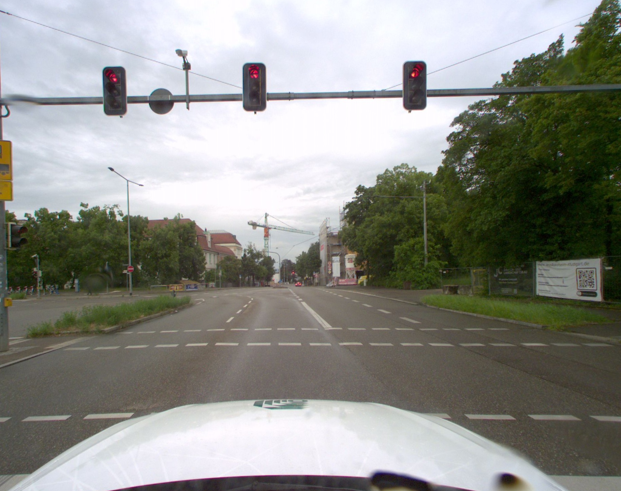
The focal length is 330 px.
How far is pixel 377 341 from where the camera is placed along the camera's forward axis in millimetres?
7757

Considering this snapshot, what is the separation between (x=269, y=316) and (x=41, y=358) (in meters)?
7.49

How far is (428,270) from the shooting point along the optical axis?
3467 centimetres

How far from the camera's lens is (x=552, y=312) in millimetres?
11362

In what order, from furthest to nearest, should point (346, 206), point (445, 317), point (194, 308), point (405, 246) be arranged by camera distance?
point (346, 206) > point (405, 246) > point (194, 308) > point (445, 317)

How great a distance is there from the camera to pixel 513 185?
19213mm

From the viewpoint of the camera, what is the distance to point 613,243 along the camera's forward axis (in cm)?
1709

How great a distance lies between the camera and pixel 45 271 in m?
43.1

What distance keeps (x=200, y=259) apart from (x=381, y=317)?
51135 mm

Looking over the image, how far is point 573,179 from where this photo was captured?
13245 millimetres

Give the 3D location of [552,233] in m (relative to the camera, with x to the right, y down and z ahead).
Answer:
(11.72, -0.50, 17.70)

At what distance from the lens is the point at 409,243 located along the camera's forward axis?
36.4m

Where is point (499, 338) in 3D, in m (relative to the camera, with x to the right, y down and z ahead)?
(4.59, 2.29, 8.53)

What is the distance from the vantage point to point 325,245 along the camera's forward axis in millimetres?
78109

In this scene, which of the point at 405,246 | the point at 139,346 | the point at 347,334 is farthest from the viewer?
the point at 405,246

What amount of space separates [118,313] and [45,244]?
156ft

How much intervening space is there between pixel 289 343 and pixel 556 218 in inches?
629

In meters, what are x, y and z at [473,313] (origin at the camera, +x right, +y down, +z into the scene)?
(6.37, 2.71, 13.70)

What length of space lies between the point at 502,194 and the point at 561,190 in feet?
7.92

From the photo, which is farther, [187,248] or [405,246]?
[187,248]

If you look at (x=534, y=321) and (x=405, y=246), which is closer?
(x=534, y=321)

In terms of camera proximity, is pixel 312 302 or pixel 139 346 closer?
pixel 139 346

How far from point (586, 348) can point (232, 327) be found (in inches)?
331
